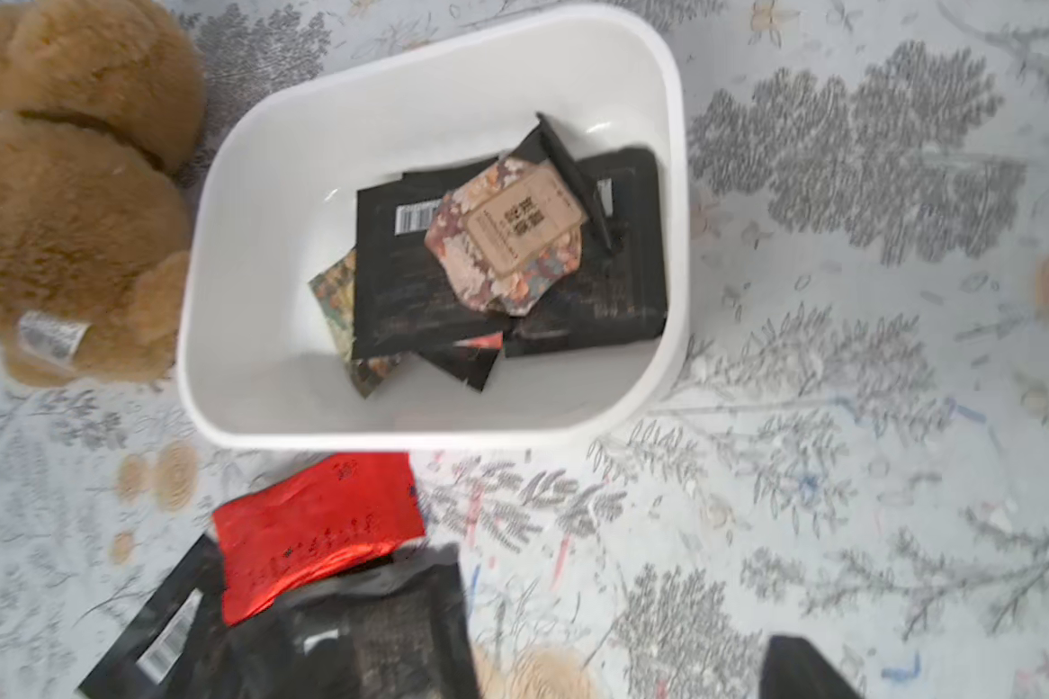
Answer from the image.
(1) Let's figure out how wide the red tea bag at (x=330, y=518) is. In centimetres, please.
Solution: The red tea bag at (x=330, y=518): about 4.9 cm.
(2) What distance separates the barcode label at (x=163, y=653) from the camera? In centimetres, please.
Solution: I'd say 28.6 cm.
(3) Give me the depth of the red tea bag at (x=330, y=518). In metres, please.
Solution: About 0.285 m.
